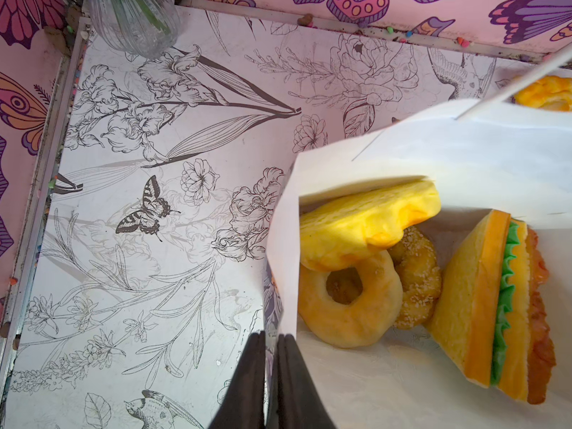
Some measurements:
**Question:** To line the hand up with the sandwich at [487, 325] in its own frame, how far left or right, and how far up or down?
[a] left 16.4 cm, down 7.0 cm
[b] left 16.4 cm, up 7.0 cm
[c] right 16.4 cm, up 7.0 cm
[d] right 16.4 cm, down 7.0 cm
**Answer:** [d] right 16.4 cm, down 7.0 cm

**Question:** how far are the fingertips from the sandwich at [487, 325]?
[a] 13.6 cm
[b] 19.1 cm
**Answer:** [b] 19.1 cm

